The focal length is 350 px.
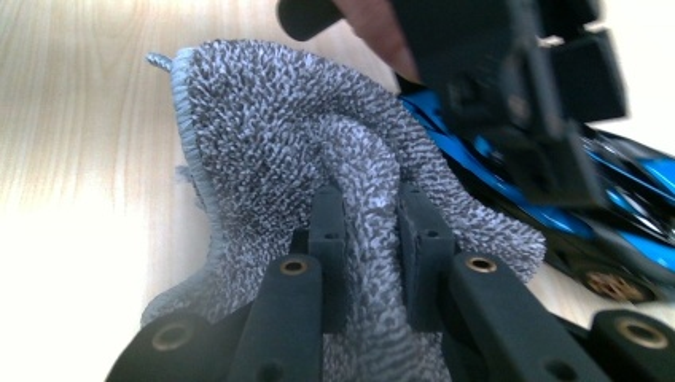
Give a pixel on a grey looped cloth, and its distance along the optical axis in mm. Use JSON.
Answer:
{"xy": [303, 150], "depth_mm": 93}

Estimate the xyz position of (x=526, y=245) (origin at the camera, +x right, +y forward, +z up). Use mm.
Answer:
(48, 87, -14)

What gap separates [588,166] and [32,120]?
0.253 m

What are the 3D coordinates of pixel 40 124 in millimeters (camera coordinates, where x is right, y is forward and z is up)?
(-155, 180, 34)

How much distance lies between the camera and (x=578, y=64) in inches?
5.45

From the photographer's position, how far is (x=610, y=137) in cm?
15.0

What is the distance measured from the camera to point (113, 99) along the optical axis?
0.617 feet

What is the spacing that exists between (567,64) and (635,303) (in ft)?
0.327

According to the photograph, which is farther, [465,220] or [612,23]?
[612,23]

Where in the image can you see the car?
(573, 207)

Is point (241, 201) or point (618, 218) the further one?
point (618, 218)

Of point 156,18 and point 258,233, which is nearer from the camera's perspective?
point 258,233

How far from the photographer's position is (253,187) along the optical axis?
0.094m

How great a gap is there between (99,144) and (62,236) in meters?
0.049

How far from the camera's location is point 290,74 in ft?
0.301

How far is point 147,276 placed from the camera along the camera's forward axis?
0.147 meters

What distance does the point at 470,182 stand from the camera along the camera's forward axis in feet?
0.486

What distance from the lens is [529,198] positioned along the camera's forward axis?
127 mm

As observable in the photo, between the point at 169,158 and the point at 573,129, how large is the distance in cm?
17.0
